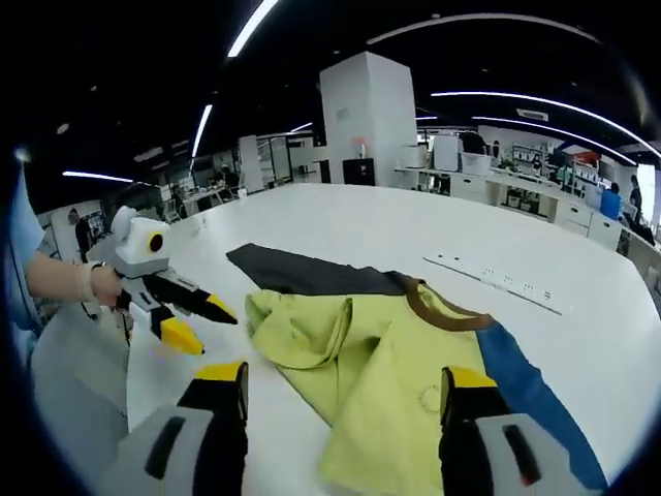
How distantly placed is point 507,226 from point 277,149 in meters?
6.224

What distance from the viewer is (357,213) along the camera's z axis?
0.720 meters

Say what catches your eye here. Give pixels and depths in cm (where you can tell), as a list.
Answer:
- long white power strip (496, 281): 30.7 cm
- brown collar (422, 307): 27.3 cm
- blue flat sheet (532, 399)

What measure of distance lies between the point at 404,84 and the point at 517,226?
9.973ft

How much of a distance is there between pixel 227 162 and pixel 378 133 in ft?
15.480

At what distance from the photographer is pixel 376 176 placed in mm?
2498

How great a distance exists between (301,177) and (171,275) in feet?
20.044

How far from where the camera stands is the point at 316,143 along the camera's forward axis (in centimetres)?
303.9

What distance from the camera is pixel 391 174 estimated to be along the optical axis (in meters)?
2.616

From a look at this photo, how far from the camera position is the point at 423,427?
138mm

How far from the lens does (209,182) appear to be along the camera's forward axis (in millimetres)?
4639

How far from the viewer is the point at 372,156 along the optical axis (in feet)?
8.024

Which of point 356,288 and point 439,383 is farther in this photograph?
point 356,288

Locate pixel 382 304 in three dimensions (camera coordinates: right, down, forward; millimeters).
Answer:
(56, 55, 297)

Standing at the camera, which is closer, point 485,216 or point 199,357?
point 199,357

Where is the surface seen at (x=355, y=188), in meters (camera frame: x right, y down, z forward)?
(0.076, -0.429, 1.179)

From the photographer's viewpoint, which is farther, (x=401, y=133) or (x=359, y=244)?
(x=401, y=133)

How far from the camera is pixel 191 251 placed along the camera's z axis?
584mm
